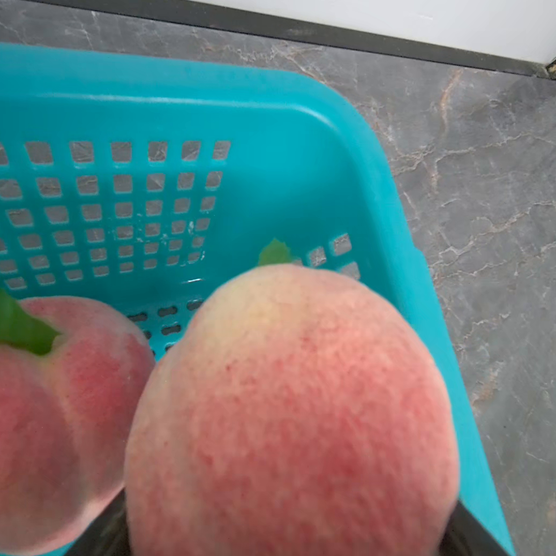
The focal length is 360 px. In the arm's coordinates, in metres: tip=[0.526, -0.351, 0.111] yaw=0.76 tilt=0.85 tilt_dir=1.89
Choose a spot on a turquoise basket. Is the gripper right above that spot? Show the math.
Turquoise basket: at (103, 87)
Going straight down, the gripper lands at: (280, 488)
Error right in the image ≈ -0.053 m
Error up in the image ≈ 0.093 m
Image right, in the arm's axes = (cos(yaw), sin(yaw)) = (cos(0.76), sin(0.76)) = (0.725, 0.689)
Image up, in the arm's axes = (-sin(yaw), cos(yaw)) = (-0.689, 0.725)
Move = error right * image right + error up * image up = -0.053 * (0.725, 0.689) + 0.093 * (-0.689, 0.725) = (-0.103, 0.031) m
Target = tip + move = (0.526, -0.351) + (-0.103, 0.031) = (0.423, -0.320) m
Length of the move = sqrt((-0.103)^2 + 0.031^2) = 0.108 m
Lined up (within 0.02 m)? 0.108 >= 0.02, so no
